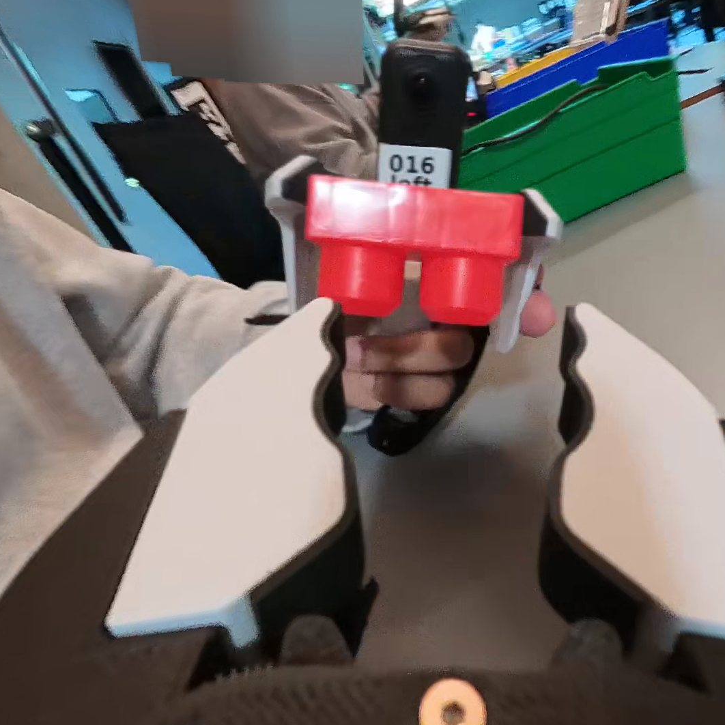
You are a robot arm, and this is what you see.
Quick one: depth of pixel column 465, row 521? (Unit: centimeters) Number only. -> 24.8
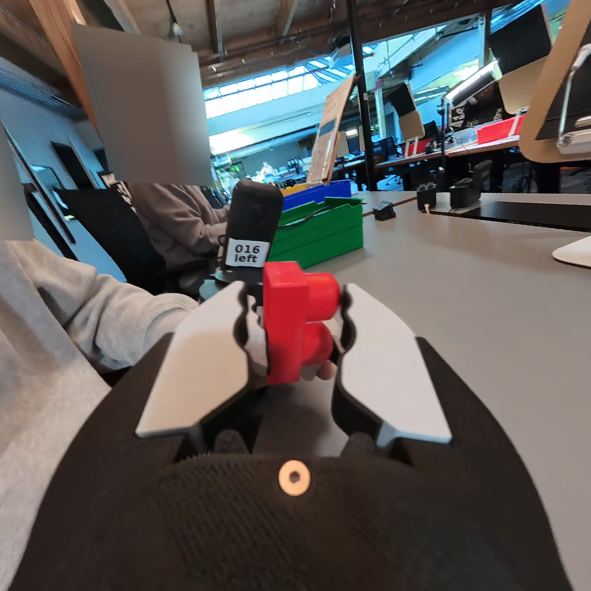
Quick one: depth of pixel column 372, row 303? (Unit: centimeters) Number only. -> 11.1
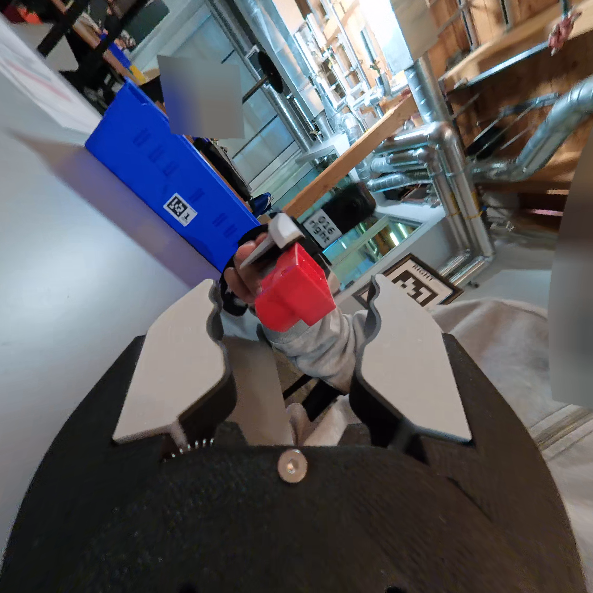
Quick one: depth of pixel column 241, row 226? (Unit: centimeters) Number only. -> 40.1
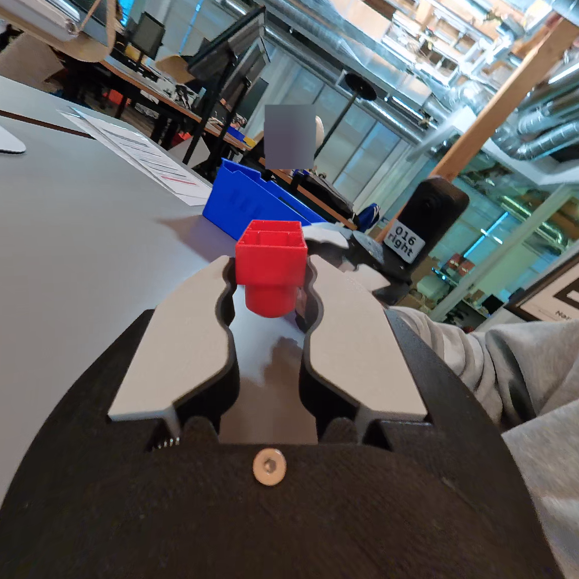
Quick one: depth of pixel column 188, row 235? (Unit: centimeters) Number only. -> 38.3
